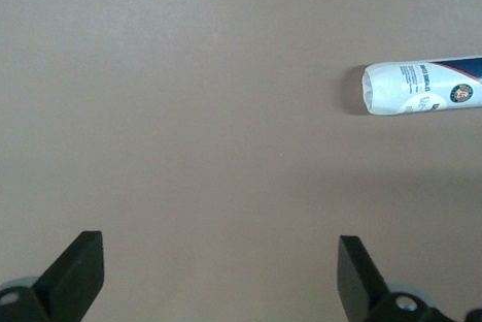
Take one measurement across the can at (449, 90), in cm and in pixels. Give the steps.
True size ≈ 7.0 cm
Edges: (447, 58), (451, 109)
Size in the image = √((451 − 447)² + (109 − 58)²) = 51 px
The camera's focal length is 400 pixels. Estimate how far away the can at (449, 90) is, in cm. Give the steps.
Distance = focal length × true size / size in the image = 400 × 7.0 / 51 = 54.9 cm
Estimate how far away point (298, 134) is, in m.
0.627
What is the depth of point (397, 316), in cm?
9.6
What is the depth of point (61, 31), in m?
0.632
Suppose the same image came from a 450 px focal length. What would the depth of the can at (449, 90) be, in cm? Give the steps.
Distance = focal length × true size / size in the image = 450 × 7.0 / 51 = 61.8 cm
